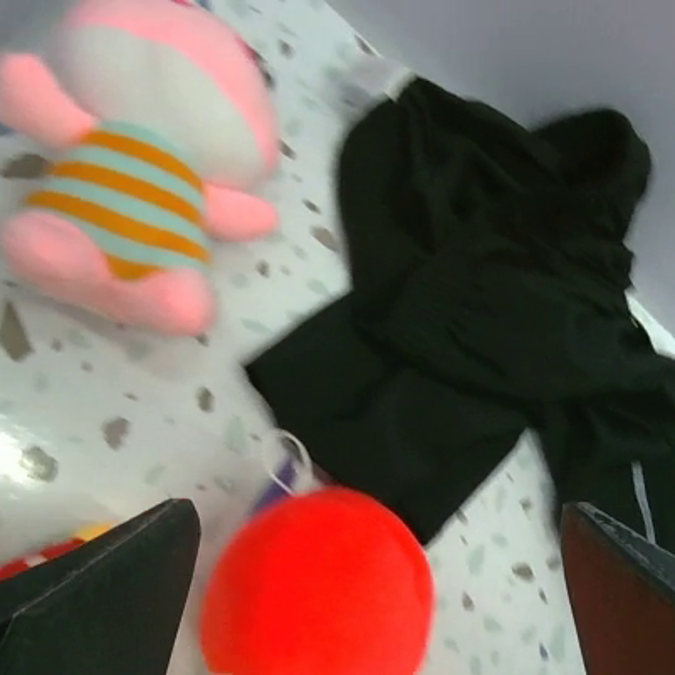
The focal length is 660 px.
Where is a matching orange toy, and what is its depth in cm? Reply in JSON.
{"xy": [319, 603], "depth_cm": 27.9}
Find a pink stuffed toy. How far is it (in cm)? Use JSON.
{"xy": [155, 108], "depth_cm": 30.4}
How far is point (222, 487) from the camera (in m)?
0.363
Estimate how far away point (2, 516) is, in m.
0.307
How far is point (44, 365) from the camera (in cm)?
32.8
